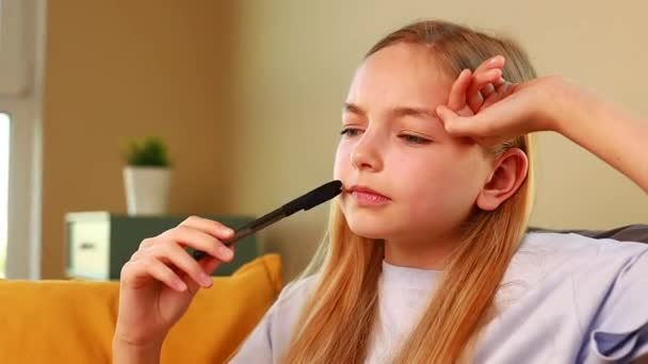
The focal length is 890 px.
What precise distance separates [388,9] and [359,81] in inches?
40.9

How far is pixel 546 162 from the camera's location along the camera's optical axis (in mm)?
1588

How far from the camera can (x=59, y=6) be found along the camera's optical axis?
2781mm

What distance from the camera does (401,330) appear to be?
3.55 ft

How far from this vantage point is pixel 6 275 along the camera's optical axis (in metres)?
2.81

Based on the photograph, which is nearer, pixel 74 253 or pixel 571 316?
pixel 571 316

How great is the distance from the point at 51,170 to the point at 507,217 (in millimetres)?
1992

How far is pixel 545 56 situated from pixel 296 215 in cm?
106

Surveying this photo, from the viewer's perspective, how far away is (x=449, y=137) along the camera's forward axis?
990 mm

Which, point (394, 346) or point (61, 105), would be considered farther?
point (61, 105)

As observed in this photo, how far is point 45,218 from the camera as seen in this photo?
2.74 meters

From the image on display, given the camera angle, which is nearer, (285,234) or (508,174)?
(508,174)

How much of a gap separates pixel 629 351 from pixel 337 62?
4.95ft

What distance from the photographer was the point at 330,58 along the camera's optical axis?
2.31 m

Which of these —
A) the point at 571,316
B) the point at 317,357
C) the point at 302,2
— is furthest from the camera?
the point at 302,2

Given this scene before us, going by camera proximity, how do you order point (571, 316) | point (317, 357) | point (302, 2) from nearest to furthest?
1. point (571, 316)
2. point (317, 357)
3. point (302, 2)

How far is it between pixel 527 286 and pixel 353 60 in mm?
1276

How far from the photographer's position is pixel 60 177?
9.06 feet

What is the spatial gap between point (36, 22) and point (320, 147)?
113cm

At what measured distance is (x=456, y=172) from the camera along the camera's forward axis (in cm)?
100

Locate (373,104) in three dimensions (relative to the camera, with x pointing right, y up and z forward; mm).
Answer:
(57, 88, 1018)

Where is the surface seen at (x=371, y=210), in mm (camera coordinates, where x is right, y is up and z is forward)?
(53, -32, 997)

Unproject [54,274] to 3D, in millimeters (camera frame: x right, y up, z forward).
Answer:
(-834, -286, 2760)
